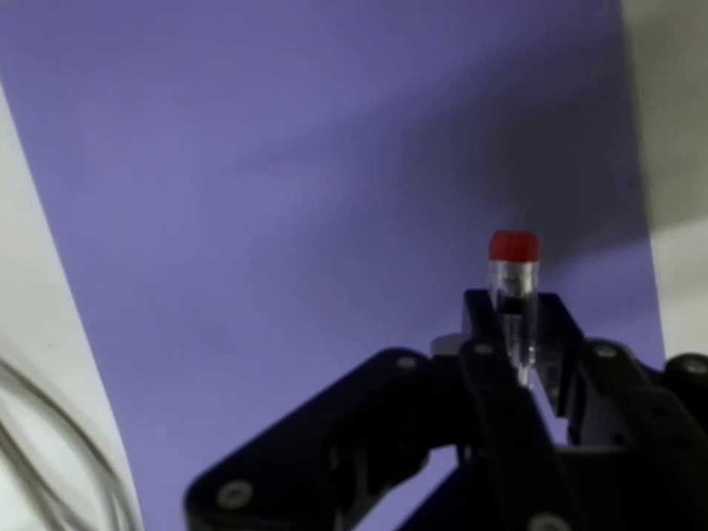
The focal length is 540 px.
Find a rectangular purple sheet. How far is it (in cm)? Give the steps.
Pixel: (296, 220)
Edge pixels: (66, 272), (629, 87)
Size in pixels = sqrt((629 - 66)**2 + (272 - 87)**2) = 593 px
Real size ~ 26.3 cm
Distance from the camera = focal length * real size / size in pixels = 540 * 26.3 / 593 = 23.9 cm
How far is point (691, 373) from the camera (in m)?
0.117
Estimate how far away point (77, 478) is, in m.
0.275
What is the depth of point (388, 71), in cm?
22.6
